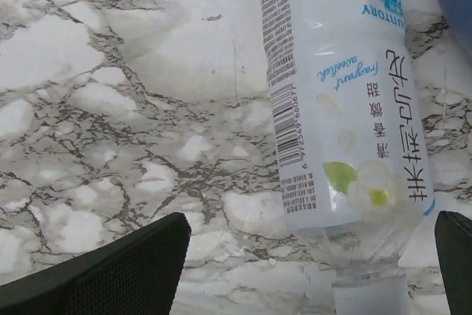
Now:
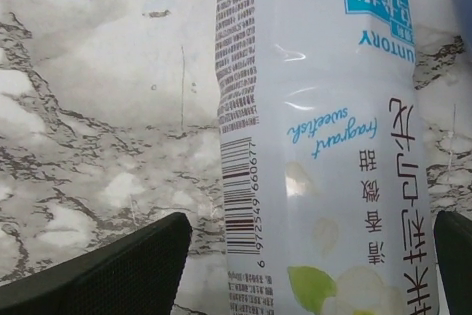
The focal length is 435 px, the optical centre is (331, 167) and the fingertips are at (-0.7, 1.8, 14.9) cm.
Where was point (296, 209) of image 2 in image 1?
[326, 124]
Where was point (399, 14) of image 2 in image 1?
out of view
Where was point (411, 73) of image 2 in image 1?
[402, 36]
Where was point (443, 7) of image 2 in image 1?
out of view
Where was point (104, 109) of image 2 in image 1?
[178, 90]
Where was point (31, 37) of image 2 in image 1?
[123, 42]
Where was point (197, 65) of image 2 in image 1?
[245, 53]
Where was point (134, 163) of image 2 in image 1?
[202, 128]
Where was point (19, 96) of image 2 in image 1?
[117, 85]
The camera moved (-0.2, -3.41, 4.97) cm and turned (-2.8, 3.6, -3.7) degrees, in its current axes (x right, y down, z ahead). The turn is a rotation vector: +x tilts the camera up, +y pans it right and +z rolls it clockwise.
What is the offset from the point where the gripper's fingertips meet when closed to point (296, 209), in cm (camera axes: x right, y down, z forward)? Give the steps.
In image 1: (326, 124)
Lens distortion: small
With the camera's turn undone = (326, 124) rotated by (2.8, -3.6, 3.7) degrees = (302, 101)
Parallax in y = 101 - 209 = -108 px
Pixels from centre = 101 - 167 = -66 px
Depth = (focal length * move down - pixels from centre * move ahead) / parallax = (435 * (-3.41) - (-66) * 4.97) / (-108) = (-1483.35 - (-328.02)) / (-108) = -1155.33 / (-108) = 10.7 cm
Right of the camera = (x - centre x) * depth / focal length = (296 - 331) * 10.7 / 435 = -0.9 cm
Down from the camera = (y - centre y) * depth / focal length = (209 - 167) * 10.7 / 435 = 1.0 cm
From the fingertips = (right, down, depth) - fingertips = (-0.9, 1.0, 10.7) - (-0.7, 1.8, 14.9) = (-0.2, -0.8, -4.2) cm
Would the fingertips close on that exact spot? no
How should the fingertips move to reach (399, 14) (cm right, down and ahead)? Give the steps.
In image 1: out of view, so can't triangulate
Depth: about 13.0 cm
Right of the camera = (x - centre x) * depth / focal length = (399 - 331) * 13.0 / 435 = 2.0 cm
Down from the camera = (y - centre y) * depth / focal length = (14 - 167) * 13.0 / 435 = -4.6 cm
From the fingertips = (right, down, depth) - fingertips = (2.0, -4.6, 13.0) - (-0.7, 1.8, 14.9) = (2.7, -6.4, -1.9) cm
Would the fingertips close on that exact spot? no
